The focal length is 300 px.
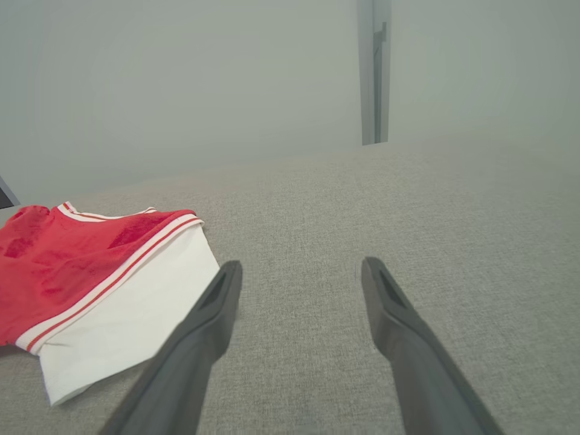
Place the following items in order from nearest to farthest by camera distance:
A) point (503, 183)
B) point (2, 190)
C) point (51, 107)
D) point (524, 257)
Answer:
point (524, 257)
point (503, 183)
point (51, 107)
point (2, 190)

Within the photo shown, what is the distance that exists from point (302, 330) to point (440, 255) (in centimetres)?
11.8

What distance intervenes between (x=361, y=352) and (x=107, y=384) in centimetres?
15.2

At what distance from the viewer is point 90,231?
0.28 metres

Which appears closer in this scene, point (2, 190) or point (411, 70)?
point (411, 70)

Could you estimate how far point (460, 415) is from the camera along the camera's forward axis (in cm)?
5.3

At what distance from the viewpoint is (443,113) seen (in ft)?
2.36

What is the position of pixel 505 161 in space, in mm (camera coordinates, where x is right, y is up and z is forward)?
(247, 64, 337)

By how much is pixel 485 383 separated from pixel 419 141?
0.35 meters

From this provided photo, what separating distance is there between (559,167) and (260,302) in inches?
13.93

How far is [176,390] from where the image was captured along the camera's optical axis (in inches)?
2.33

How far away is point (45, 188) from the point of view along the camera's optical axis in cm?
81.8

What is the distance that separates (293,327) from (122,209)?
0.28 meters

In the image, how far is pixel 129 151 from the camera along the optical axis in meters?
0.77

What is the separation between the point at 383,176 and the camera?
338mm

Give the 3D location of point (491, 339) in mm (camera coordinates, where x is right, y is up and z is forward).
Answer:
(115, -69, 159)

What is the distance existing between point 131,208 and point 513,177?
16.64 inches

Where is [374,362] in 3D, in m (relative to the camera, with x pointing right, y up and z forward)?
(0.047, -0.081, 0.159)

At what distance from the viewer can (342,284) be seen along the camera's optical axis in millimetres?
207

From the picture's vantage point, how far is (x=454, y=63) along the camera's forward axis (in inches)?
26.09

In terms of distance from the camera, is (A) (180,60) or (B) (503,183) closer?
(B) (503,183)

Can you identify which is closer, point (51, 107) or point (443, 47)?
point (443, 47)

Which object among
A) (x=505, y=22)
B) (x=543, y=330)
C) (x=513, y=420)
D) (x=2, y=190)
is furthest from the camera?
(x=2, y=190)
